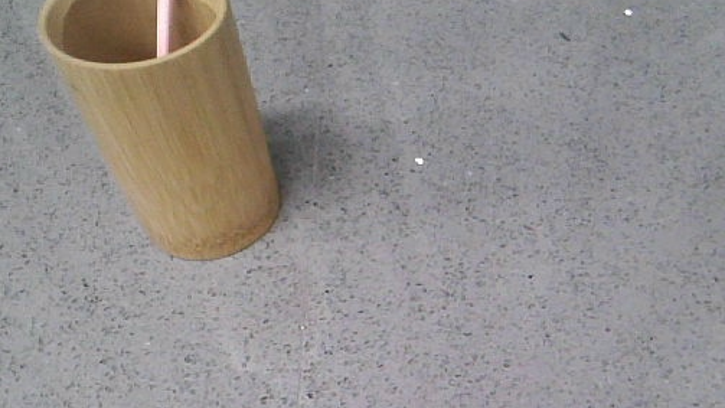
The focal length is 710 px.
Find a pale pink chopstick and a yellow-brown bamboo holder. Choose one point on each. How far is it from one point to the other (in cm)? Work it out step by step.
Pale pink chopstick: pixel (165, 0), depth: about 32.5 cm
Yellow-brown bamboo holder: pixel (175, 121), depth: about 30.9 cm
Difference across the image: about 5.9 cm
Depth difference = 32.5 - 30.9 = 1.6 cm
Total distance = sqrt(difference across the image^2 + depth difference^2) = sqrt(5.9^2 + 1.6^2) = 6.1 cm
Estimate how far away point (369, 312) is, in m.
0.368
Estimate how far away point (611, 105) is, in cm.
45.3
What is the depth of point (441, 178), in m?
0.422
